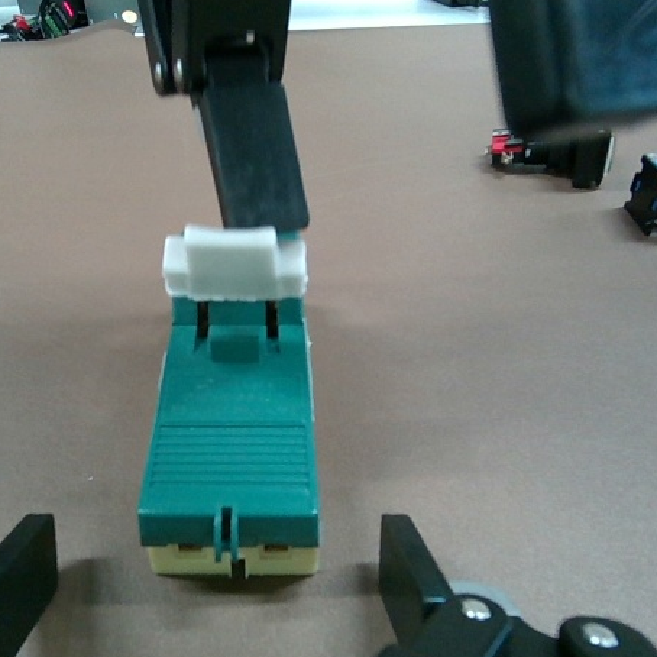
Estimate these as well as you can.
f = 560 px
The estimated length of the white lever is 0.042 m.
The estimated distance from the white lever at (230,264) to the load switch at (230,453) is 0.052 m.
